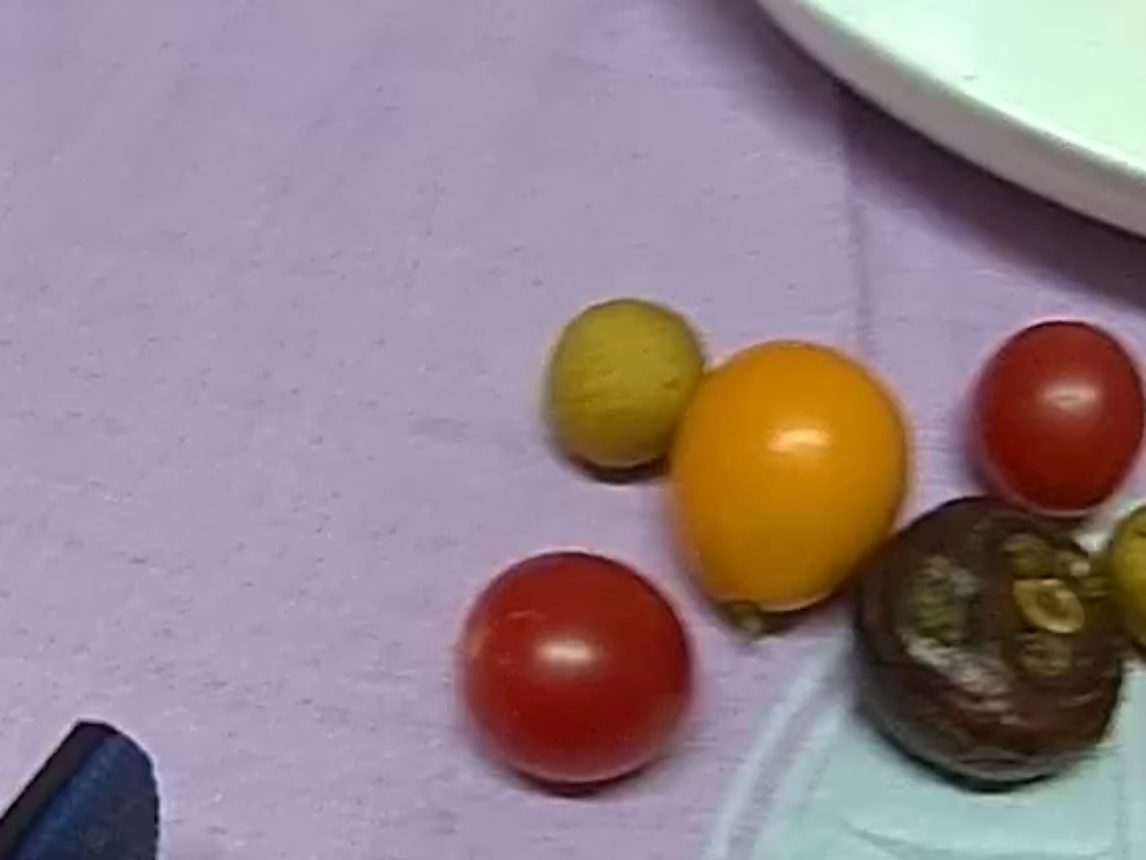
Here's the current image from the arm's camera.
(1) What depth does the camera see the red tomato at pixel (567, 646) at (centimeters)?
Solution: about 15.1 cm
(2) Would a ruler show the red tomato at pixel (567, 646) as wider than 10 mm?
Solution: yes
